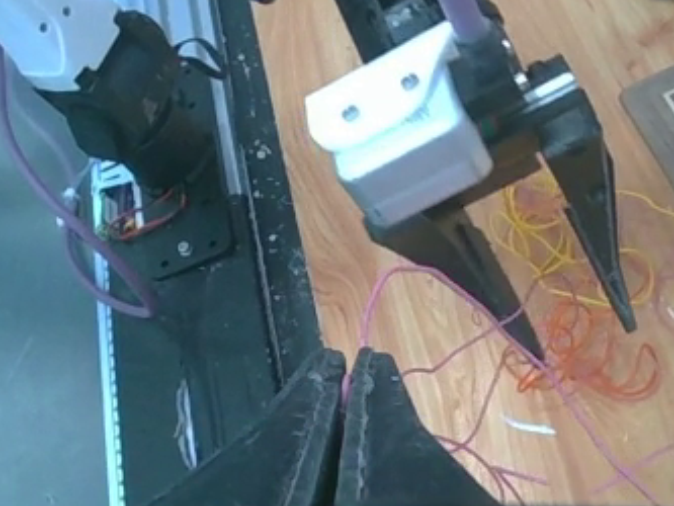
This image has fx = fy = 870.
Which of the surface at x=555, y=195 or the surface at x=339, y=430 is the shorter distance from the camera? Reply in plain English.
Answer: Between the surface at x=555, y=195 and the surface at x=339, y=430, the lens is nearest to the surface at x=339, y=430.
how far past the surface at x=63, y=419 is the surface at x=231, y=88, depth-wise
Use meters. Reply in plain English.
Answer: The distance from the camera to the surface at x=231, y=88 exceeds that to the surface at x=63, y=419 by 0.101 m.
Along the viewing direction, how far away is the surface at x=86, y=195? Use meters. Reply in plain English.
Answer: Along the camera's viewing axis, the surface at x=86, y=195 is 0.728 m out.
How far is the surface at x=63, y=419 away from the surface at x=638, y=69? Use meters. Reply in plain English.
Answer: The estimated distance from the surface at x=638, y=69 to the surface at x=63, y=419 is 0.470 m.
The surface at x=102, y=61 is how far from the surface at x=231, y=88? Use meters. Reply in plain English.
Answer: The distance of the surface at x=231, y=88 from the surface at x=102, y=61 is about 0.175 m.
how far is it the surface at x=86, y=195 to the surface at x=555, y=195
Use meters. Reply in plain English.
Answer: The direct distance between the surface at x=86, y=195 and the surface at x=555, y=195 works out to 0.387 m.
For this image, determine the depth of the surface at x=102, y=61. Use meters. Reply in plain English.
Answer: From the lens, the surface at x=102, y=61 is about 0.566 m away.
